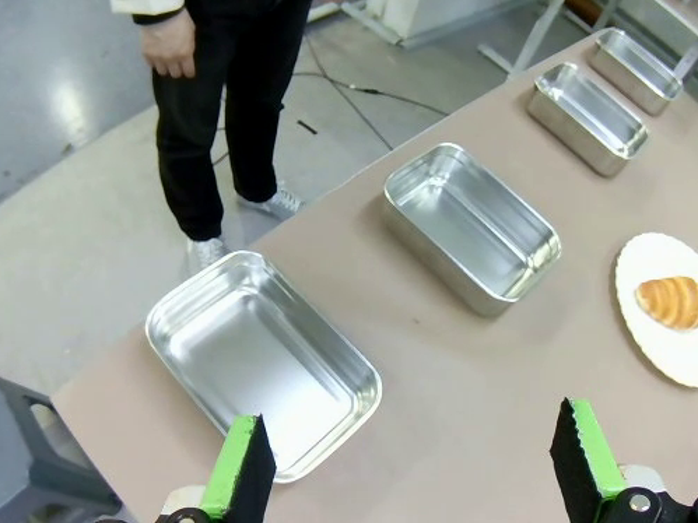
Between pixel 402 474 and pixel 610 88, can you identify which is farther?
pixel 610 88

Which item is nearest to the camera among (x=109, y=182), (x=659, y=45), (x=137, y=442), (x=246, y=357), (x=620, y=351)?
(x=137, y=442)

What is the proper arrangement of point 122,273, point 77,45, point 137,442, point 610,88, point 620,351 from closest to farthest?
point 137,442 → point 620,351 → point 610,88 → point 122,273 → point 77,45

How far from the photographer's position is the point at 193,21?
0.801 m

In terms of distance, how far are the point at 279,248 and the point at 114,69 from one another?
1.777 meters

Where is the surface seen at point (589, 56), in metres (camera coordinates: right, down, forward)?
(0.458, -0.402, 0.850)

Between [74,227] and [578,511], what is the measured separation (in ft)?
5.537

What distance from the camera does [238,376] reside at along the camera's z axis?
1.457 ft

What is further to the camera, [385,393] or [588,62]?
[588,62]

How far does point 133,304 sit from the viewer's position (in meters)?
1.404

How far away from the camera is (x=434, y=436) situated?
44.6cm

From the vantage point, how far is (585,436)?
4.27 inches

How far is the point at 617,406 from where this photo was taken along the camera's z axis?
492mm

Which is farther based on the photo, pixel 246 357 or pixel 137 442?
pixel 246 357

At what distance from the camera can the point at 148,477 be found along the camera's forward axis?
38.5cm

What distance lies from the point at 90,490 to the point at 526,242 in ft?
3.235

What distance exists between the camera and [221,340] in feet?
1.503

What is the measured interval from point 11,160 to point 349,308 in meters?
1.691

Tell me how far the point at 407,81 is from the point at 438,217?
1.644 m

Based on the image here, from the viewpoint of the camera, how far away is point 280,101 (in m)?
1.227

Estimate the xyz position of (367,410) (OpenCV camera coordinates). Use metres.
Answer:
(0.014, 0.121, 0.401)

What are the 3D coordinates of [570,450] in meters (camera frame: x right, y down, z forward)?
(0.056, 0.048, 0.114)

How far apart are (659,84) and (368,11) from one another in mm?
1701
